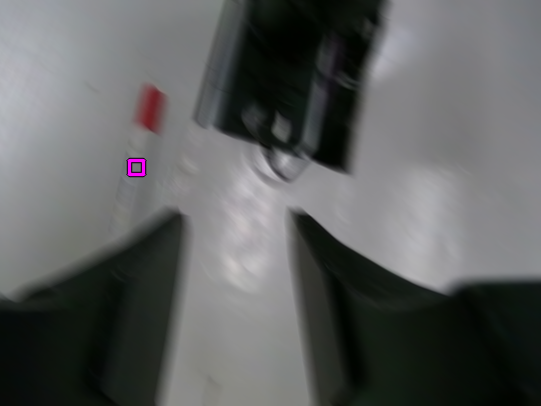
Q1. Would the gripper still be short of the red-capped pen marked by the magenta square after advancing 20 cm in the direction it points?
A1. no

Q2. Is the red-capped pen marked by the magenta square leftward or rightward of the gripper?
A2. left

